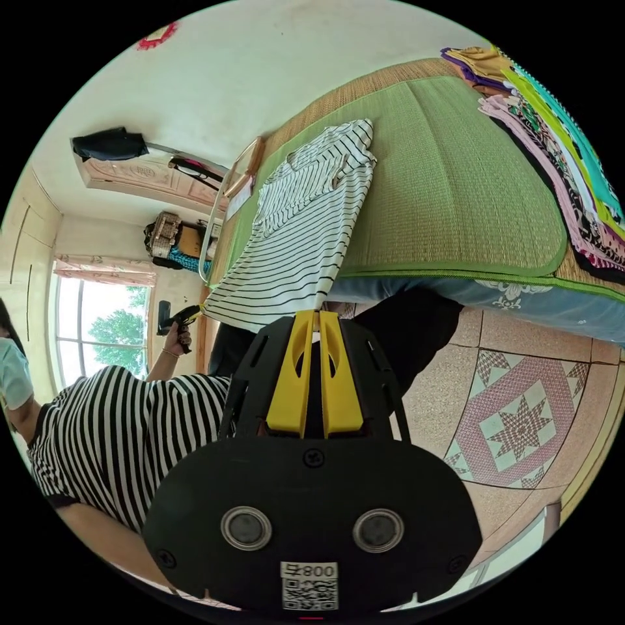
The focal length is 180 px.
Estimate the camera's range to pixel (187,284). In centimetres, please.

approx. 281.9 centimetres

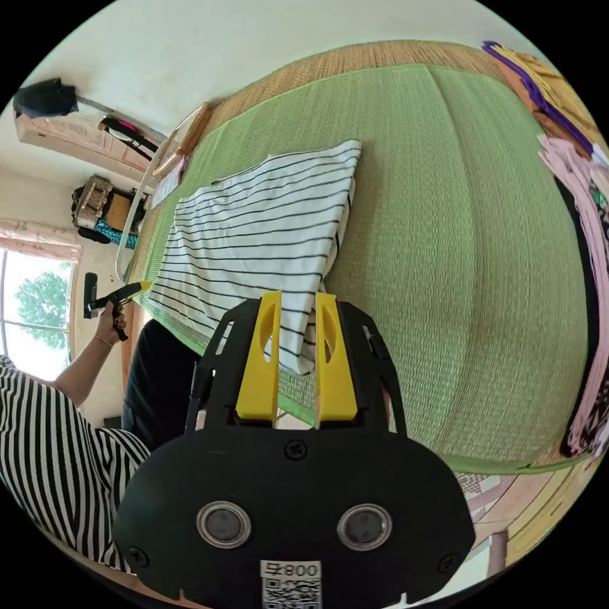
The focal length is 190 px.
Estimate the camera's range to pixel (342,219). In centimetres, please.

approx. 26.1 centimetres

